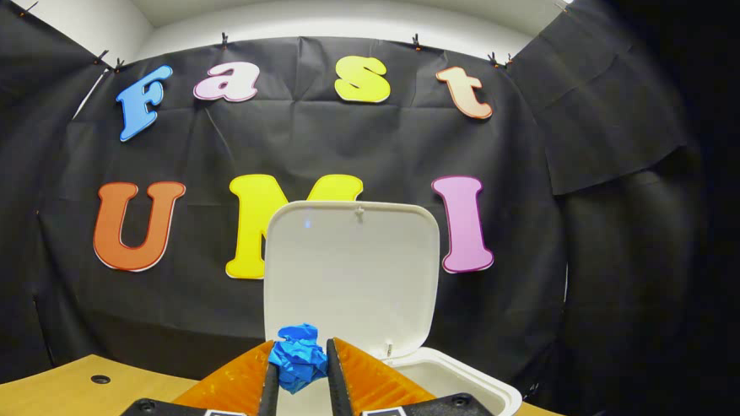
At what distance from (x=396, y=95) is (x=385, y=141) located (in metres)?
0.215

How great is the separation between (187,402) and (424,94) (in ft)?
3.200

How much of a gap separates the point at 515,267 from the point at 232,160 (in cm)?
86.1

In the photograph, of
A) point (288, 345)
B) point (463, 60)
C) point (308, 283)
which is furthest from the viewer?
point (463, 60)

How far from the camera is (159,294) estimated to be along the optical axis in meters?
0.468

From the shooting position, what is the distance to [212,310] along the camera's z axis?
500mm

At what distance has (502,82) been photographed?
895 mm

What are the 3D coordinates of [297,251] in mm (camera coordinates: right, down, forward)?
(-67, 46, 243)

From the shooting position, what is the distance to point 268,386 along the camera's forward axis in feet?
0.259

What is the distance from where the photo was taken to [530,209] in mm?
735

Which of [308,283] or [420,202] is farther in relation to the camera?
[420,202]

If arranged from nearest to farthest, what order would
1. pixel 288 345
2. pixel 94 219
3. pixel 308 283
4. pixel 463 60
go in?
1. pixel 288 345
2. pixel 308 283
3. pixel 94 219
4. pixel 463 60

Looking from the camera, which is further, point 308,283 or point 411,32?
point 411,32

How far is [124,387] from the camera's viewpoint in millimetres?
269

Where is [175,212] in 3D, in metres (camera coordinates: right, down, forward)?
(-0.480, 0.004, 0.545)

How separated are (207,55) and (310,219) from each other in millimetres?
959

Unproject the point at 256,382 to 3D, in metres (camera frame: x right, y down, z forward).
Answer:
(-0.042, 0.081, 0.081)

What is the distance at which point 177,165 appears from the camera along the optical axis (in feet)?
1.909

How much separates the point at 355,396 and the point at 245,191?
0.624 m

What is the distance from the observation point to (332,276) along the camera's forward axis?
0.248 meters

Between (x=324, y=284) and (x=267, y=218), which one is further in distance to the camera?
(x=267, y=218)

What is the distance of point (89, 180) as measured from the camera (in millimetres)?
475

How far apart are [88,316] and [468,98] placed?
4.808 feet
